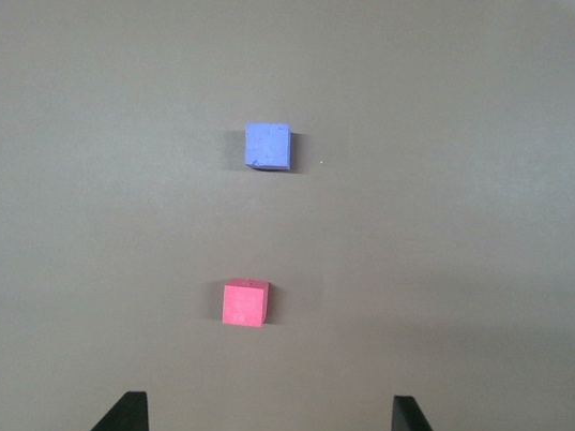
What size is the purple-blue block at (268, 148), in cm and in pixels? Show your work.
Actual size ≈ 6.3 cm
Opposite edges: (268, 123), (268, 168)
Size in pixels = 168 - 123 = 45 px
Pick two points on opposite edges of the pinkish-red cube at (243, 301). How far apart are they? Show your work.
Actual size ≈ 6.5 cm
Opposite edges: (224, 300), (267, 304)
Size in pixels = √((267 - 224)² + (304 - 300)²) = 43 px
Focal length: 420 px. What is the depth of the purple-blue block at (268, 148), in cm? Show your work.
Distance from the camera = focal length × actual size / size in pixels = 420 × 6.3 / 45 = 58.8 cm
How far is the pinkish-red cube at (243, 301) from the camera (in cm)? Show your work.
Distance from the camera = focal length × actual size / size in pixels = 420 × 6.5 / 43 = 63.5 cm
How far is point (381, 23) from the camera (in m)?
0.615
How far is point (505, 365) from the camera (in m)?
0.675
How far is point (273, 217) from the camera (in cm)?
66.0
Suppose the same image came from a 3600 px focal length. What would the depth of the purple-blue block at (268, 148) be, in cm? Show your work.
Distance from the camera = focal length × actual size / size in pixels = 3600 × 6.3 / 45 = 504.0 cm
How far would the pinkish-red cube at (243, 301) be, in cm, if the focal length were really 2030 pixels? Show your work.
Distance from the camera = focal length × actual size / size in pixels = 2030 × 6.5 / 43 = 306.9 cm
